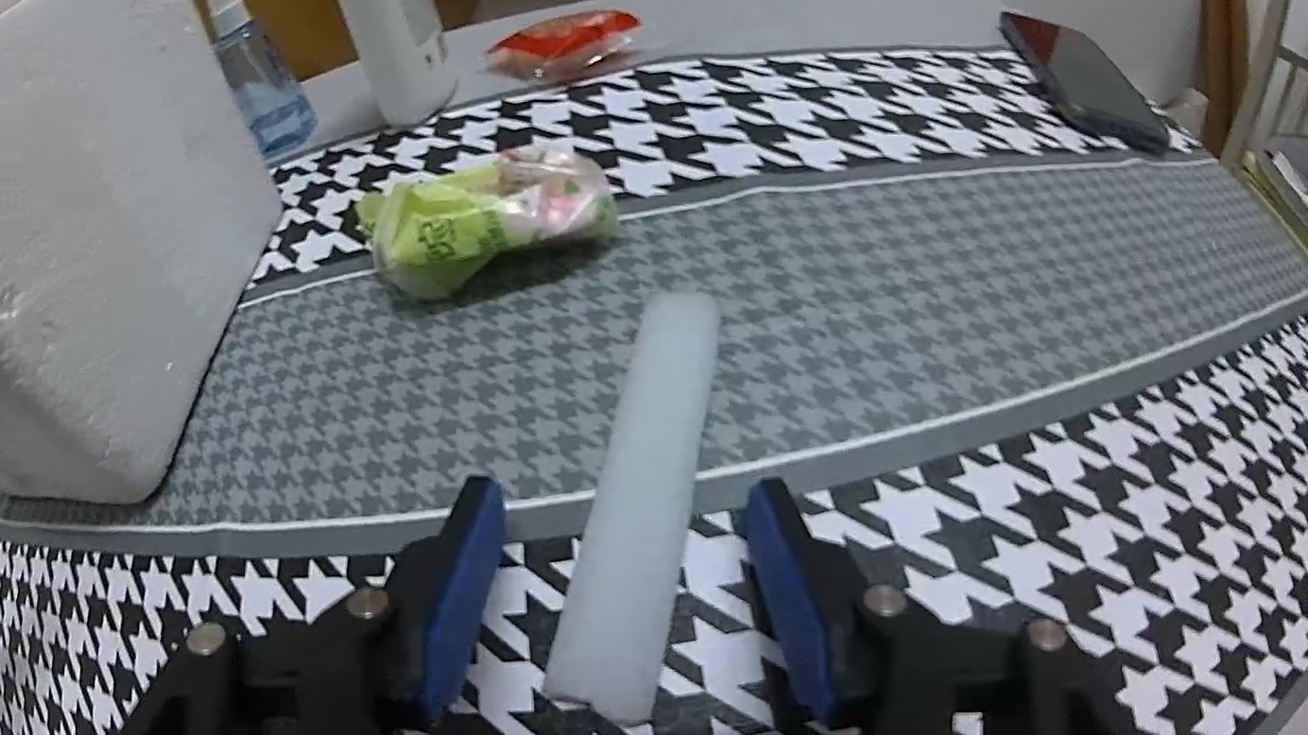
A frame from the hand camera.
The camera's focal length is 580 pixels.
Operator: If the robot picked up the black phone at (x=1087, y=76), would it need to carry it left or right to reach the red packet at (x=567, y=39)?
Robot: Left.
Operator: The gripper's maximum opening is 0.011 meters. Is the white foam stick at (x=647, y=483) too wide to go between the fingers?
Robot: Yes.
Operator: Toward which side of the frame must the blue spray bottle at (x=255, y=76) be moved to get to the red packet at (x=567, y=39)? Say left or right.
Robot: Right.
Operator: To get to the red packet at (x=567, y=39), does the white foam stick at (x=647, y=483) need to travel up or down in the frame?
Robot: Up.
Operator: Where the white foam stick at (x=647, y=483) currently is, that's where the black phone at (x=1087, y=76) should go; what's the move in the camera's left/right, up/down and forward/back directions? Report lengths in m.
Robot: 0.271 meters to the left / 0.189 meters down / 0.109 meters back.
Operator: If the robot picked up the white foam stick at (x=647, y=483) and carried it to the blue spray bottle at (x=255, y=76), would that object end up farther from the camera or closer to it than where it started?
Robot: Farther.
